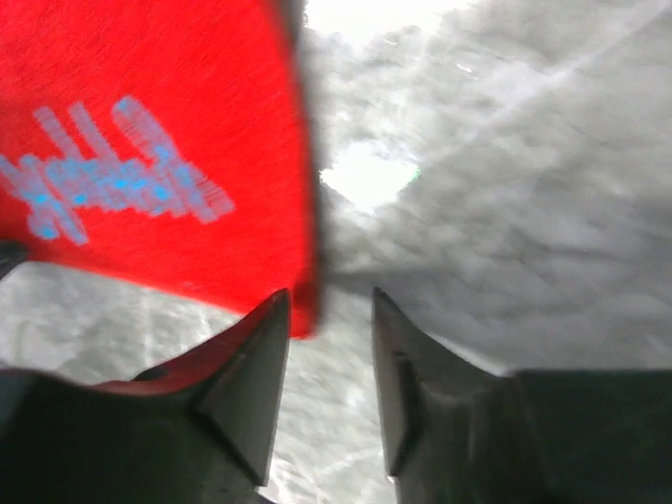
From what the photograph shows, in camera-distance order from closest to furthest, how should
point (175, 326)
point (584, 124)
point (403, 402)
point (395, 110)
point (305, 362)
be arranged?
point (403, 402), point (584, 124), point (395, 110), point (305, 362), point (175, 326)

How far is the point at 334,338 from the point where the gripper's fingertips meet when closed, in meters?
0.029

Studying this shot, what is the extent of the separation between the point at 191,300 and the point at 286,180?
0.338 feet

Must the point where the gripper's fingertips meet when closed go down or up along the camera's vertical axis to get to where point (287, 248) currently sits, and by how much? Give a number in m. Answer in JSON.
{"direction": "up", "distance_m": 0.019}

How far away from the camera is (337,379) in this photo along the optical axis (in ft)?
0.597

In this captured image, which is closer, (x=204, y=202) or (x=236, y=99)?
(x=236, y=99)

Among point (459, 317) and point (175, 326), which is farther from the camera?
point (175, 326)

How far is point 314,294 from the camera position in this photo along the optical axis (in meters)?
0.165

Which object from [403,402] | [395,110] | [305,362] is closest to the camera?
[403,402]

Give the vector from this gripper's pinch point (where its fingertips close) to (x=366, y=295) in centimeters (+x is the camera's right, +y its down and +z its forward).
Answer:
(1.4, -0.2, 0.3)

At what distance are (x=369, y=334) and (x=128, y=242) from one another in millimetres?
134

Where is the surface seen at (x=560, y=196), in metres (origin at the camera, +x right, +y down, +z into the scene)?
(0.056, -0.014, 0.106)

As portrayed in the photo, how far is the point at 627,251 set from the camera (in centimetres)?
10.4

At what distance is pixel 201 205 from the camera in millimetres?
170

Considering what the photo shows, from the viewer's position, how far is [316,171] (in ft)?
0.459

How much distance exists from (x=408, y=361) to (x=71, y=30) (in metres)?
0.176

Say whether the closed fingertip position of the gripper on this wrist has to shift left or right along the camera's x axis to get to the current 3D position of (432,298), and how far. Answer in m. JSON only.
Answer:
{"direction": "right", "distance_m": 0.035}

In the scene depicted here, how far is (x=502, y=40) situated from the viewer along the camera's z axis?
98mm

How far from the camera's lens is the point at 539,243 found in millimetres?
114

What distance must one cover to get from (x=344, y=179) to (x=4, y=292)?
36.8 cm

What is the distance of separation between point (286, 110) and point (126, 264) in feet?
0.470

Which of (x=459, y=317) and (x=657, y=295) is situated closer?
(x=657, y=295)

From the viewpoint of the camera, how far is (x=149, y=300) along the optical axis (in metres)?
0.234

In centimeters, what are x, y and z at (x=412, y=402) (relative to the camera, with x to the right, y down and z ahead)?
(1.0, 2.3, 6.1)

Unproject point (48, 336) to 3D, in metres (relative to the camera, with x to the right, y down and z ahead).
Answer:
(-0.250, 0.073, 0.345)

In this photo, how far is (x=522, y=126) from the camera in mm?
104

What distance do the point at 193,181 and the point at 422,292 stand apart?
0.326ft
